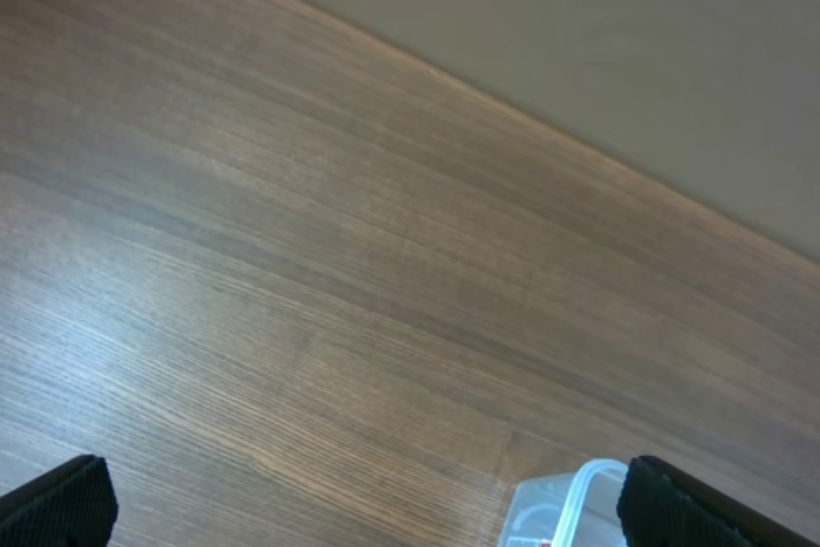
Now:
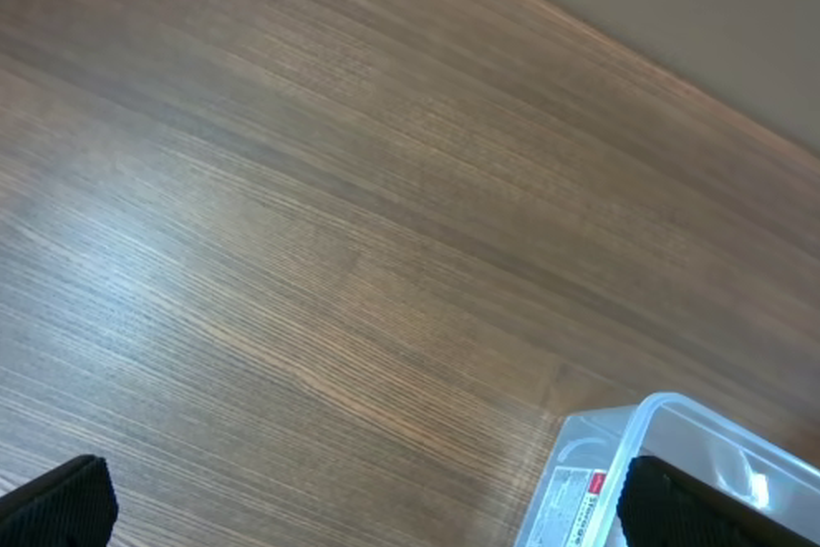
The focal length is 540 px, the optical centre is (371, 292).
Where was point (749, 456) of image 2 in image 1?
hidden
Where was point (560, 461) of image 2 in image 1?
[514, 530]
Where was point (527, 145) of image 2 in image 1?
[469, 222]
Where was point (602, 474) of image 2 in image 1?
[547, 545]
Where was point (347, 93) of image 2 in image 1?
[297, 181]
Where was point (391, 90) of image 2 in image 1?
[339, 176]
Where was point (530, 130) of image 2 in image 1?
[471, 208]
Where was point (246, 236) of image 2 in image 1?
[201, 321]
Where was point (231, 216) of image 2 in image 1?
[186, 302]
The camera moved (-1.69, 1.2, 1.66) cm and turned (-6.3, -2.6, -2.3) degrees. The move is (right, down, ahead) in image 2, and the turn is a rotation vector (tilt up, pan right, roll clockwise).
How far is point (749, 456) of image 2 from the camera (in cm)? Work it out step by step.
In image 1: hidden, so can't triangulate
Depth by eye ≈ 29.7 cm
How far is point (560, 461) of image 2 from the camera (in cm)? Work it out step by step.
In image 1: (514, 530)
Lens distortion: small
Corrected for the turn = (514, 530) rotated by (6.3, 2.6, 2.3) degrees = (526, 470)
Disparity in x = 526 − 560 = -34 px
Pixels from centre = 526 − 371 = 155 px
Depth = (focal length × move right − pixels from centre × move ahead) / disparity = (540 × (-1.69) − 155 × 1.66) / (-34) = (-912.6 − 257.3) / (-34) = -1169.9 / (-34) = 34.4 cm
